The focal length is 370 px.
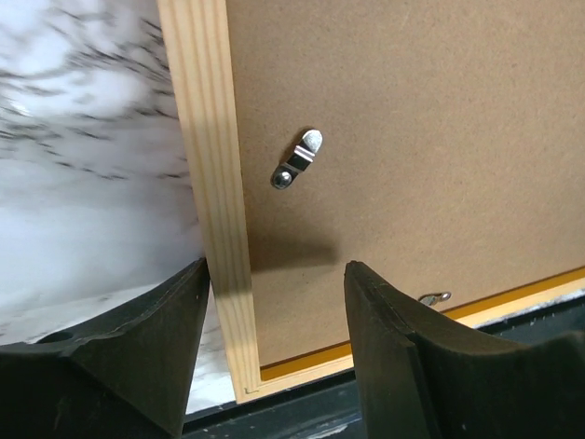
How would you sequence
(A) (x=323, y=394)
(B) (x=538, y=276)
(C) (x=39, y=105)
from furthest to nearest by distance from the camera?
(A) (x=323, y=394)
(B) (x=538, y=276)
(C) (x=39, y=105)

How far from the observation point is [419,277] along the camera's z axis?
0.652 feet

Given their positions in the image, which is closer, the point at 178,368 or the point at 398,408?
the point at 398,408

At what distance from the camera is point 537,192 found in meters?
0.188

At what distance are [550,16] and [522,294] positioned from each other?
6.96 inches

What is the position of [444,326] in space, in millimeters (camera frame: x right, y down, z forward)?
(34, 24, 80)

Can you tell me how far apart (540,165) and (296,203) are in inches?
4.95

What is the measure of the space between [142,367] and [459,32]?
0.139 m

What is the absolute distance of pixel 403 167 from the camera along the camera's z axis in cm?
15.1

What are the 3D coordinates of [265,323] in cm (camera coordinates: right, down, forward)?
(-1.3, 5.3, 18.5)

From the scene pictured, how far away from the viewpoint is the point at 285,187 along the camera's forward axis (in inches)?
5.50

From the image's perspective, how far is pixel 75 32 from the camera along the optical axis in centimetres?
9.1

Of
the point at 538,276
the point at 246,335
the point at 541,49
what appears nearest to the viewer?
the point at 541,49

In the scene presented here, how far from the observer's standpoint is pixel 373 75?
0.124 meters

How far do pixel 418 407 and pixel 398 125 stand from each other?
103 millimetres

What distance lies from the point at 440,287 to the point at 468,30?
0.455 ft

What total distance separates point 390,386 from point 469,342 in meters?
0.024

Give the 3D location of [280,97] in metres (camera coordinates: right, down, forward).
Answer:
(-0.004, -0.039, 0.118)

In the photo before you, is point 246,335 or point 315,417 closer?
point 246,335

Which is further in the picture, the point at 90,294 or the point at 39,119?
the point at 90,294

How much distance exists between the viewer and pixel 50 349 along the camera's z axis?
2.45 inches

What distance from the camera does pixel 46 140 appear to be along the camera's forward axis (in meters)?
0.104

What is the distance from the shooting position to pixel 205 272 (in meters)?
0.137
